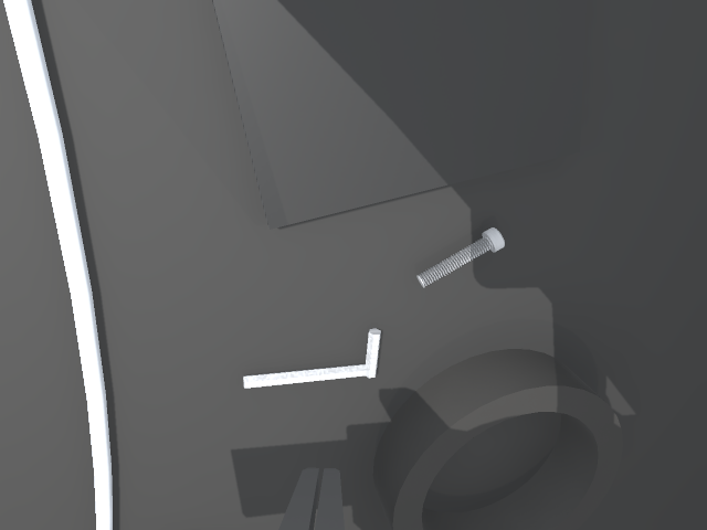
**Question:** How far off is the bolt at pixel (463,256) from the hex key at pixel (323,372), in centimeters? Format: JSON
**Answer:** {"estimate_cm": 6}

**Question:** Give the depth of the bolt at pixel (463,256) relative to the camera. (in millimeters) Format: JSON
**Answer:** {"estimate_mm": 175}

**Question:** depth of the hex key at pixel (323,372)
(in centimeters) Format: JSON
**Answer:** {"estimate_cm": 18}

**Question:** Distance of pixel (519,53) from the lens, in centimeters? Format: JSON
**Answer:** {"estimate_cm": 15}

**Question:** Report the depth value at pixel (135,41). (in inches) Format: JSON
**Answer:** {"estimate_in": 5}

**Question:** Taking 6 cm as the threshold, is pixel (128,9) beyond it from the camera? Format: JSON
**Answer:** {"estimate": true}

